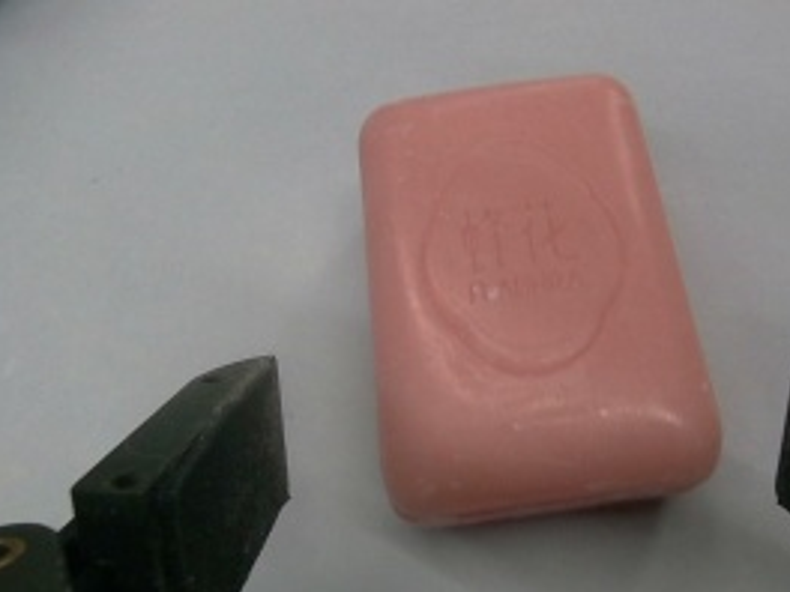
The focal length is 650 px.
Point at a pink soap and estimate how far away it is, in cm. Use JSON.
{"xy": [549, 414], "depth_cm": 9.6}
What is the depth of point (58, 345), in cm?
13.7
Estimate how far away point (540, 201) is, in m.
0.11
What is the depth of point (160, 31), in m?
0.17
